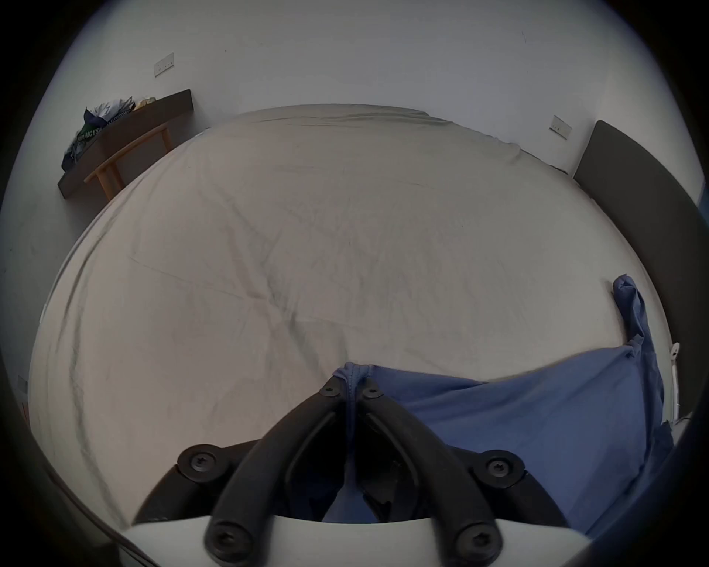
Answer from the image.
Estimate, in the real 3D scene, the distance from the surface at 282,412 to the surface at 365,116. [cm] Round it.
approximately 76 cm
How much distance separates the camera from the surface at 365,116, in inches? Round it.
approximately 21 in
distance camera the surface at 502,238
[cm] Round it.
approximately 21 cm
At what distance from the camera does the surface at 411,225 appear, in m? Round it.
approximately 0.21 m
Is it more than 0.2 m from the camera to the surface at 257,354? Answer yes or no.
no
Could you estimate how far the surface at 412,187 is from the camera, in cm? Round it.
approximately 26 cm
